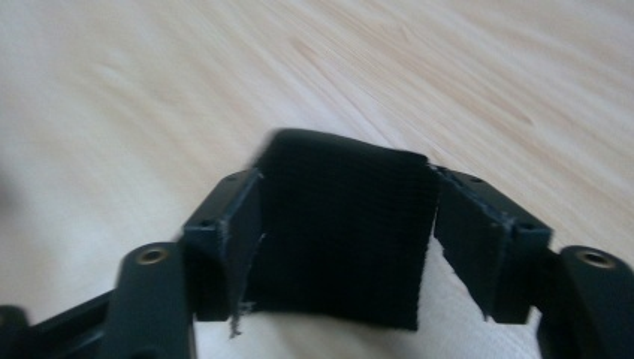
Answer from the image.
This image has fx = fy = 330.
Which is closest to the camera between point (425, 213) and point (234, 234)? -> point (234, 234)
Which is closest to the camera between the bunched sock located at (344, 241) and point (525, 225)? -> point (525, 225)
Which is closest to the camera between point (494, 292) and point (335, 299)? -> point (494, 292)
